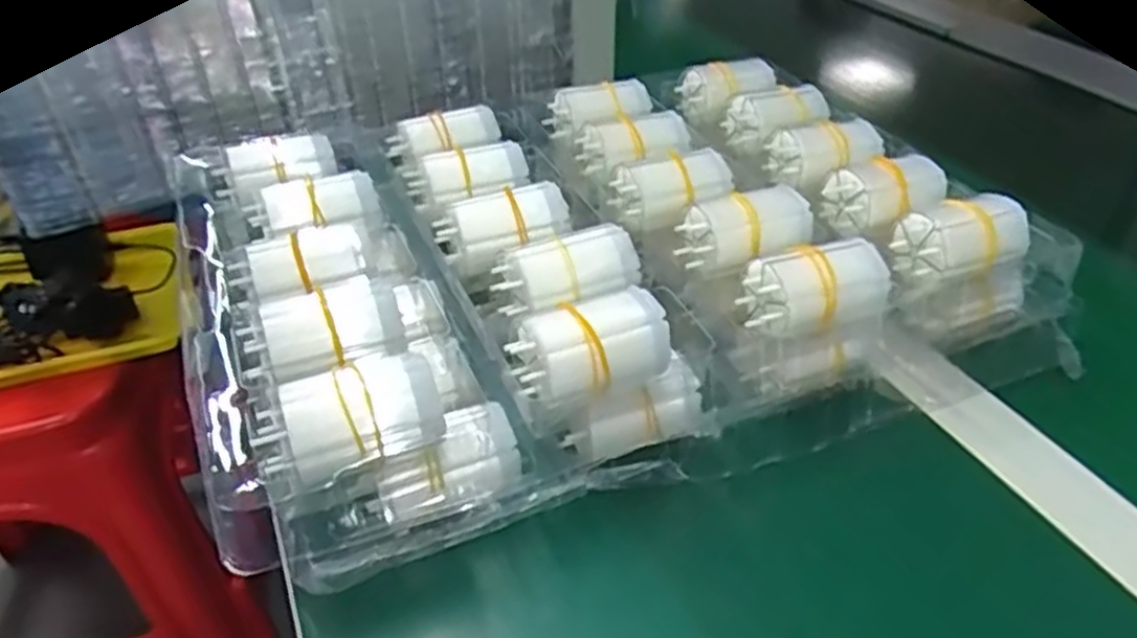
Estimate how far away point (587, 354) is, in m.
0.305
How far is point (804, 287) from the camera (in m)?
0.336
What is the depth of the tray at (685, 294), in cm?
41.7
